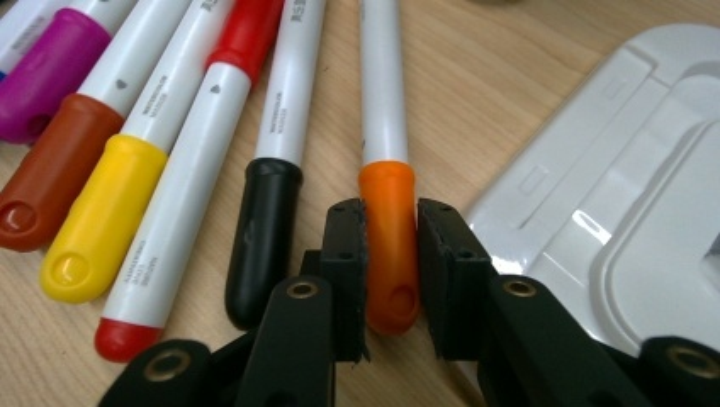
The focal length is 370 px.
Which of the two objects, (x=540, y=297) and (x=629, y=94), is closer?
(x=540, y=297)

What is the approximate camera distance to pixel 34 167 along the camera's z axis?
0.103 m

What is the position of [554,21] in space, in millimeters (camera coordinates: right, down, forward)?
(83, -78, 156)

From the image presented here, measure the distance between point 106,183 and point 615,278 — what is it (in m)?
0.155

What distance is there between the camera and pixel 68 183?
4.18 inches

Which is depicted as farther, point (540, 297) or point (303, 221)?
point (303, 221)

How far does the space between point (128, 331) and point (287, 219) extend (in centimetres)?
5.0

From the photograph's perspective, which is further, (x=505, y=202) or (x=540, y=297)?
(x=505, y=202)

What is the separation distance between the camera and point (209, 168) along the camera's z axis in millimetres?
113

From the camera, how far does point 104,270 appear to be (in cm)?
10.0

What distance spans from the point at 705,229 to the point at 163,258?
169 mm

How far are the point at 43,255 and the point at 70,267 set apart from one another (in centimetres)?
2.2

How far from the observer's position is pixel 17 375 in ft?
0.323

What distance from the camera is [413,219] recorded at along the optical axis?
0.093m

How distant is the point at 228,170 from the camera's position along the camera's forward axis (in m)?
0.124

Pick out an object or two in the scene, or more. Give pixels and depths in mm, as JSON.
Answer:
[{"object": "black-capped marker", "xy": [265, 229], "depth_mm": 104}, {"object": "orange marker", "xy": [388, 229], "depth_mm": 89}]

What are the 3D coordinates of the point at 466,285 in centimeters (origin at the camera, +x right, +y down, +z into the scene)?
(2.0, 1.6, 7.0)

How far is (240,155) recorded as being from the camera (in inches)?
4.95
